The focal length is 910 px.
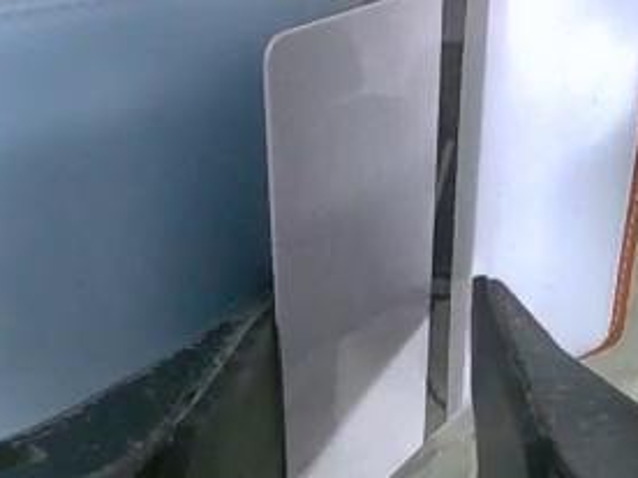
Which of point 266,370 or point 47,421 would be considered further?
point 266,370

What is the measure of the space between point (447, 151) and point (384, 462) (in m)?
0.058

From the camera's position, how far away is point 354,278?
5.30 inches

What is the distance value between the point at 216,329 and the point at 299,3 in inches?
1.87

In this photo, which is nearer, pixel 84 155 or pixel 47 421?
pixel 47 421

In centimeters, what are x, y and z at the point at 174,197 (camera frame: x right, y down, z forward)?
(-2.0, -0.6, 13.1)

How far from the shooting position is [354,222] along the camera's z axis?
5.10 inches

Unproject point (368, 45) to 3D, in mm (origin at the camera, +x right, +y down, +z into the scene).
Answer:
(7, -26, 118)

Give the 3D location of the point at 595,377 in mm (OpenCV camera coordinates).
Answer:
(34, 17, 110)

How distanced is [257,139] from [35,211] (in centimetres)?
3.2

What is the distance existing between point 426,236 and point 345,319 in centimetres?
2.0

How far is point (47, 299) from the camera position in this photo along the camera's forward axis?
128mm

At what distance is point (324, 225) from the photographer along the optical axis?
125 mm

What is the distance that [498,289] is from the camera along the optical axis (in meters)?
0.137

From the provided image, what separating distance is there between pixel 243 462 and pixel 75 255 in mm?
37

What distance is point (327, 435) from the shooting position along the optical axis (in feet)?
0.476

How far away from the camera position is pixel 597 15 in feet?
0.539

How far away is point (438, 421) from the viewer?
16.9 centimetres

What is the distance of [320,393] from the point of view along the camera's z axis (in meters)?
0.139

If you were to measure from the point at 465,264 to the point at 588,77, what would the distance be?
0.151 feet
